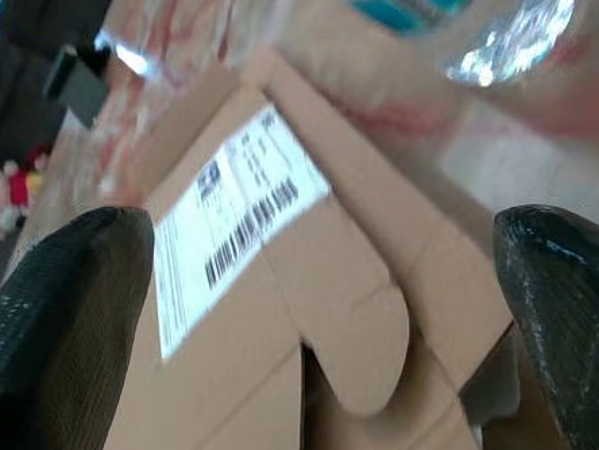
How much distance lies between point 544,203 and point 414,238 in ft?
0.132

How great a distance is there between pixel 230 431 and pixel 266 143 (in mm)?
126

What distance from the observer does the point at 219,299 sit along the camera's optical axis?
199 millimetres

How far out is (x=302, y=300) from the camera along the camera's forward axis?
16.2cm

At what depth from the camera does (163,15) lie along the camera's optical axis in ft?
1.785

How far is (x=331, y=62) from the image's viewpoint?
267mm

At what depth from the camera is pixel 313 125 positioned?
0.754 feet

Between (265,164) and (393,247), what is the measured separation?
0.305 feet

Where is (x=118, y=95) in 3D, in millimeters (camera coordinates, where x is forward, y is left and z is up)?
(602, 205, 146)

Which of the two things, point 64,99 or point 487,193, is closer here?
point 487,193

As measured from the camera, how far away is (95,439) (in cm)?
7.6

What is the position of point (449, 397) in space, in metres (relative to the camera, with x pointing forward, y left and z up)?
(0.119, -0.032, -0.036)

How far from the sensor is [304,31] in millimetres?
297

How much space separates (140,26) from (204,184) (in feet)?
1.393

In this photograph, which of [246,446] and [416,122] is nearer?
[246,446]

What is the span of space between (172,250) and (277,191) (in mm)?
75

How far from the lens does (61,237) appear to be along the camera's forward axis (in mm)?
77

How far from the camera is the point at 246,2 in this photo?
0.377 metres

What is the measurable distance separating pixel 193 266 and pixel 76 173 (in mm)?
484

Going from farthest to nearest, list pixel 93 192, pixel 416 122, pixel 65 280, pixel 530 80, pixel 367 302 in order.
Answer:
pixel 93 192 → pixel 416 122 → pixel 530 80 → pixel 367 302 → pixel 65 280

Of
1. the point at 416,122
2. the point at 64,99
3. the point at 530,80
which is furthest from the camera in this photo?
the point at 64,99

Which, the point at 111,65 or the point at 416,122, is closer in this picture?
the point at 416,122

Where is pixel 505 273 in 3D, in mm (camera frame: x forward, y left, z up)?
(97, -36, -8)
